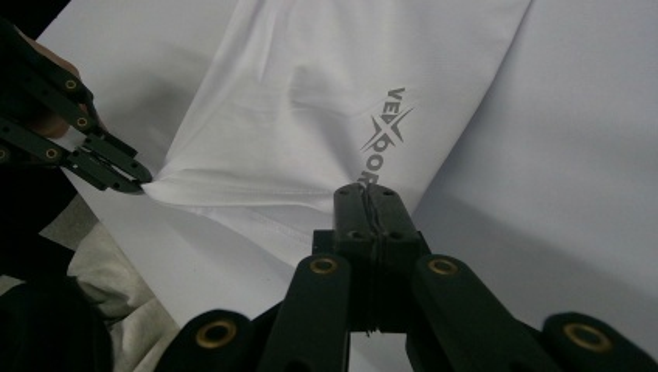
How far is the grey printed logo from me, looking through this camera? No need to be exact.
approximately 7 in
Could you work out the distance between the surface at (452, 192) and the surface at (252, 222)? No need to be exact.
approximately 4 in
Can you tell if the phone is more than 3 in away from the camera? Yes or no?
no phone visible
